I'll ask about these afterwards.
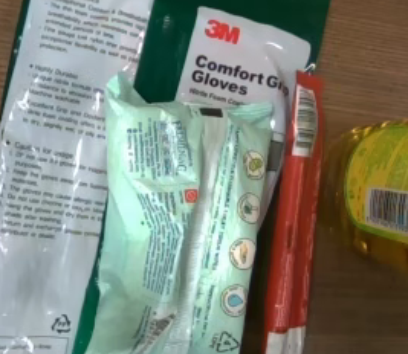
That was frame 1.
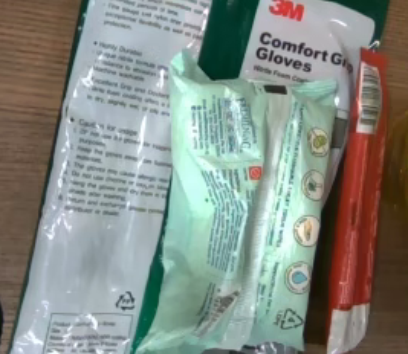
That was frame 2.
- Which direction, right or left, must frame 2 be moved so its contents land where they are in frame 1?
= left
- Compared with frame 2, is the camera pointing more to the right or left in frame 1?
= right
